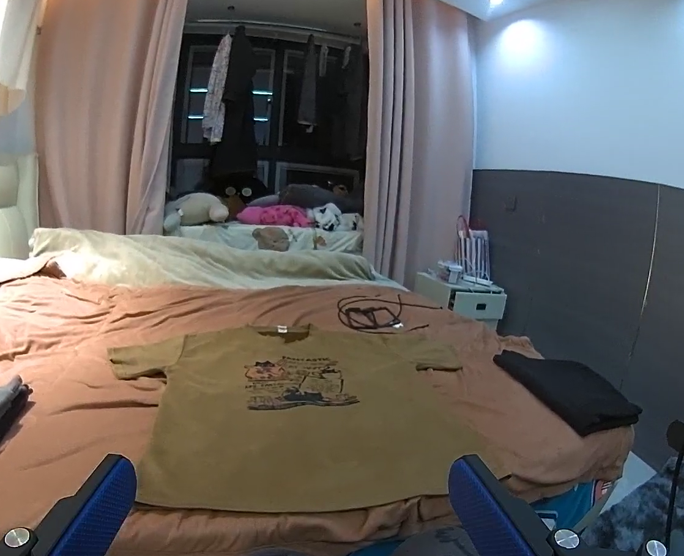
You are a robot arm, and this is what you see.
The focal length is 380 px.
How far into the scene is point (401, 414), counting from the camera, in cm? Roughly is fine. approx. 62 centimetres
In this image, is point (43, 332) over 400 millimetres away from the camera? yes
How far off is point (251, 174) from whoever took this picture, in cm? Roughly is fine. approx. 259 centimetres
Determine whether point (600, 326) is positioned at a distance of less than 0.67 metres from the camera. no
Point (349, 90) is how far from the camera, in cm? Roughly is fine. approx. 246 centimetres
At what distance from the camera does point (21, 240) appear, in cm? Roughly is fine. approx. 134 centimetres
